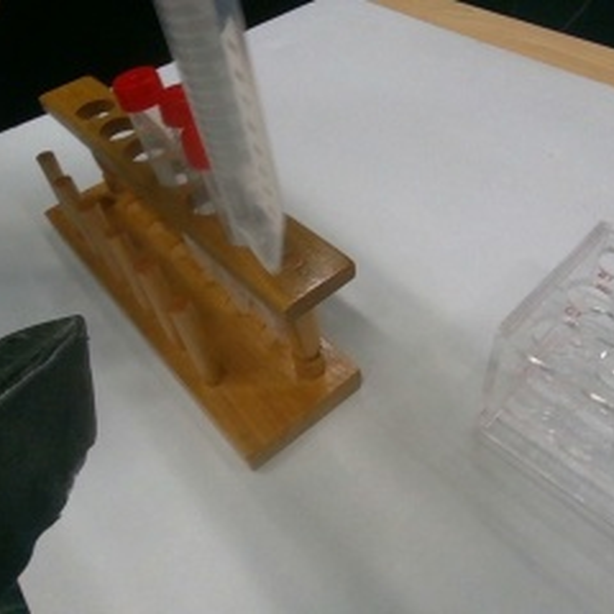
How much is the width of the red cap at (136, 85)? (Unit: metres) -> around 0.018 metres
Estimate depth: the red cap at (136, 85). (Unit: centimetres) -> around 23.0 centimetres
